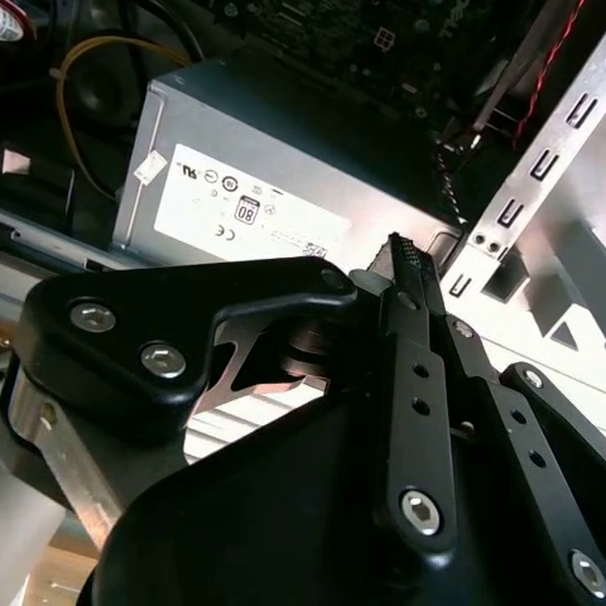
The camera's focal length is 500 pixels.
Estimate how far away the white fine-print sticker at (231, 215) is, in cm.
21.3
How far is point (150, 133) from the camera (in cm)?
19.9
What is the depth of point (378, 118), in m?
0.325
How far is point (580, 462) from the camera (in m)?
0.099
